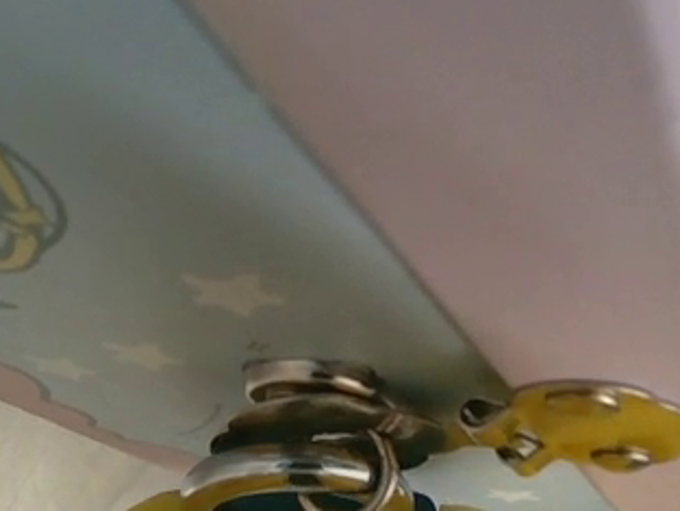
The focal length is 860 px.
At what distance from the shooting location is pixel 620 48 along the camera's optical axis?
42 mm

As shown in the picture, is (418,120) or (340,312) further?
(340,312)

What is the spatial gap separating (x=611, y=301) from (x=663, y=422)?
2.1cm

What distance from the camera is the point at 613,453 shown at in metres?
0.08

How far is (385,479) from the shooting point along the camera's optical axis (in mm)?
77

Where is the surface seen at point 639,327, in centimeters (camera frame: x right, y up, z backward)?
(2.3, -0.5, -6.5)

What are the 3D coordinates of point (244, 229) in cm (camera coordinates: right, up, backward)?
(-0.7, 0.2, -6.1)

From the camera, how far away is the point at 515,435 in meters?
0.08

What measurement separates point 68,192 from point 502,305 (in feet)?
0.11

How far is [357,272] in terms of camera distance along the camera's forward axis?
64 millimetres

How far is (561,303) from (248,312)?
1.02 inches

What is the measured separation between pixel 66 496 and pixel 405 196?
11.2cm

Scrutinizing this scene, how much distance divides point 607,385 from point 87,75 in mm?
49

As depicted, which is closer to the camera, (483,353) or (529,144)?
(529,144)

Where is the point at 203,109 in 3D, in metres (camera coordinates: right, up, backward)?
(-0.008, 0.009, -0.050)

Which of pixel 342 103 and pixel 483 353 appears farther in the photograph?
pixel 483 353

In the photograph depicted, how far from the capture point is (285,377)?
7.9 centimetres

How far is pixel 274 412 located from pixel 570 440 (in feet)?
0.09

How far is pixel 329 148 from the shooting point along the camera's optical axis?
52mm

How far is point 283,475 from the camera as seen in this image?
7.5 cm

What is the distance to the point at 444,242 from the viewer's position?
0.06 m
